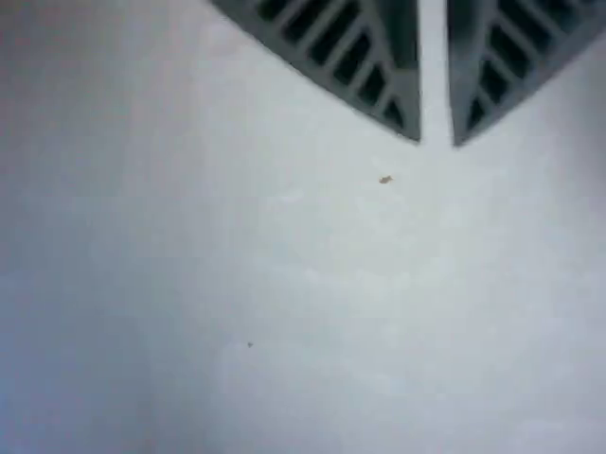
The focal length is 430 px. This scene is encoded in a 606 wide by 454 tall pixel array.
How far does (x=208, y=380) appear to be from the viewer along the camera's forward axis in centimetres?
16.8

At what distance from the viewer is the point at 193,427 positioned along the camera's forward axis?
0.524 ft

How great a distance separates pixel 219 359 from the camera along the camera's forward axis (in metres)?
0.17

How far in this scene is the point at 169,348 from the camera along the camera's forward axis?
6.60 inches

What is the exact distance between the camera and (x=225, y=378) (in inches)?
6.68

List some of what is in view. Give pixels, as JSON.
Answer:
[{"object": "white paper", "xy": [283, 311]}]
